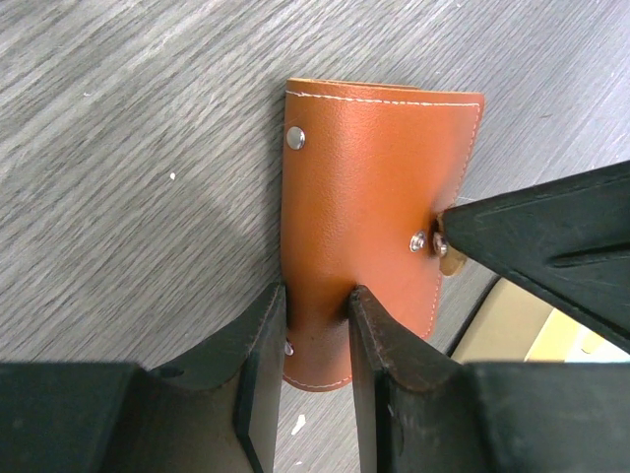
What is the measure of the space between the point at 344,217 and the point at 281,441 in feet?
0.402

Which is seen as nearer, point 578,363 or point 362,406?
point 578,363

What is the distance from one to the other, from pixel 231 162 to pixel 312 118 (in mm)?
28

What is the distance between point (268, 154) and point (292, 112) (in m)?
0.018

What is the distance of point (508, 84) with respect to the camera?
214 mm

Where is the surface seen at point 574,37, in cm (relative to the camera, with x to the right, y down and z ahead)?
(15.0, -11.5, 24.2)

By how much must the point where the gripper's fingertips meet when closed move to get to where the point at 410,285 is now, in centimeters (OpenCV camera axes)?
(3.7, -0.1, 1.4)

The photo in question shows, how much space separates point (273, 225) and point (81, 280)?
0.061 metres

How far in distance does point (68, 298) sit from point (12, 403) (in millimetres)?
90

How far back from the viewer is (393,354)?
0.274 feet

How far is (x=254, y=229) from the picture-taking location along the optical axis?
143 millimetres

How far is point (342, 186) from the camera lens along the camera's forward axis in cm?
12.5

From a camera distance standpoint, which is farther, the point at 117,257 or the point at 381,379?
the point at 117,257

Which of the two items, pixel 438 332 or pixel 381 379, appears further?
pixel 438 332

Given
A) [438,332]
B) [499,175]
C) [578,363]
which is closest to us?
[578,363]

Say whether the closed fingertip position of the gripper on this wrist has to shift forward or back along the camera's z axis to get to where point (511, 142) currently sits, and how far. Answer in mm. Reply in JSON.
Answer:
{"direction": "forward", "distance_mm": 87}

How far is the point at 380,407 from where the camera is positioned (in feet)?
0.222

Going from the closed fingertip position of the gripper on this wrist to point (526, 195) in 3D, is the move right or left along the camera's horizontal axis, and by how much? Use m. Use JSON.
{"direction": "right", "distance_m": 0.063}

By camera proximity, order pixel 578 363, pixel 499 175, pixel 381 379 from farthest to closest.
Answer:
pixel 499 175 > pixel 381 379 > pixel 578 363

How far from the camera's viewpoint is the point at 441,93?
0.132m

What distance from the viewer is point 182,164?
0.393 feet

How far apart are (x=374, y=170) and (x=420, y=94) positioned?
27 millimetres

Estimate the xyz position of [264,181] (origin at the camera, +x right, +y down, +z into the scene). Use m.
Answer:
(-0.016, -0.018, 0.139)

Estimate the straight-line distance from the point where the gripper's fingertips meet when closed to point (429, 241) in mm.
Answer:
48

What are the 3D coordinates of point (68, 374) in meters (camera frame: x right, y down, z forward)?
(-0.019, 0.011, 0.034)

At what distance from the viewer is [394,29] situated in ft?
0.500

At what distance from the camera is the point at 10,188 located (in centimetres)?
9.6
